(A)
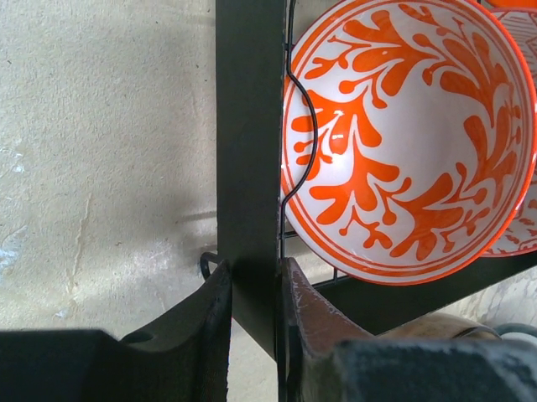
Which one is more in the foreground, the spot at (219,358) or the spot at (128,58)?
the spot at (219,358)
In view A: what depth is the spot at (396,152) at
6.9 in
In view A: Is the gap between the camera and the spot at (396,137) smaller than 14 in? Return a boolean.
true
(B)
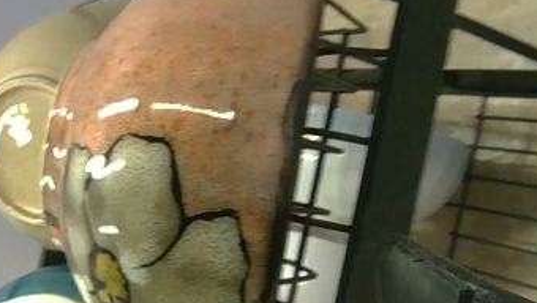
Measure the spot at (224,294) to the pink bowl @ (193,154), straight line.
1.2 in
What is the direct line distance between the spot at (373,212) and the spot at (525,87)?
8.9 in
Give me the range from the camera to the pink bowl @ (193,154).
5.7 in
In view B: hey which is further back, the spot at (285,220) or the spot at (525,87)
the spot at (525,87)
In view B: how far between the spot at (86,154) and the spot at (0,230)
29.4 in
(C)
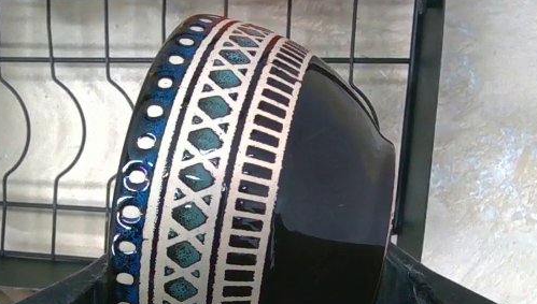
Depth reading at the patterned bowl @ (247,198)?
3.8 in
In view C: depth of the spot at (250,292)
3.9 in
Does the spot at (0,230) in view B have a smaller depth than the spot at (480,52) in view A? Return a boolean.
false
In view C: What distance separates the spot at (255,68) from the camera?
4.3 in
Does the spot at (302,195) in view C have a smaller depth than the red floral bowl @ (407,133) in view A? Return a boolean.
true
